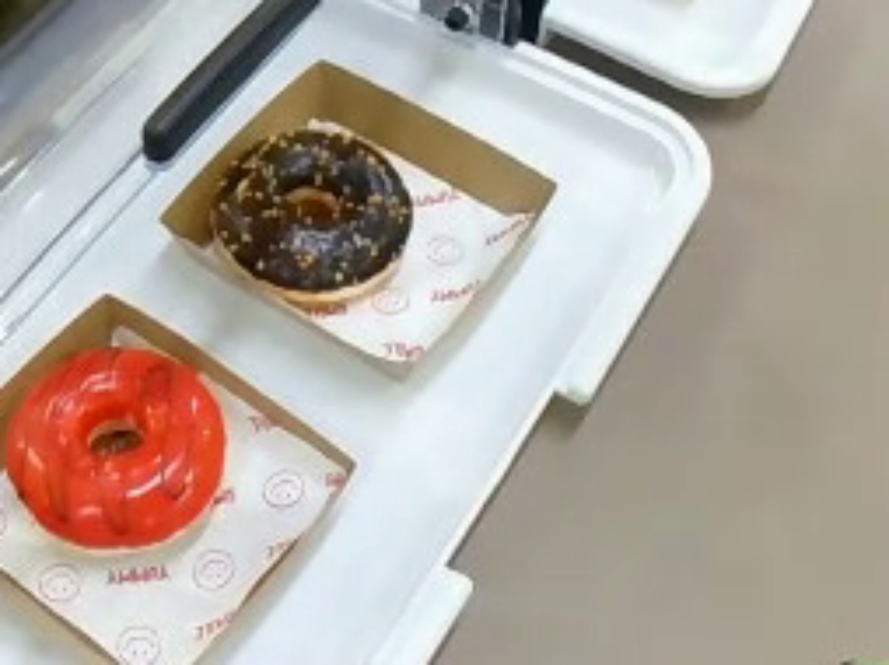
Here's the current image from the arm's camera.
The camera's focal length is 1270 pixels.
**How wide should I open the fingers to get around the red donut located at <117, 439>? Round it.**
From the image, the width of the red donut located at <117, 439> is estimated at 9cm.

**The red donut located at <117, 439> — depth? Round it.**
The range from the camera to the red donut located at <117, 439> is 52cm.

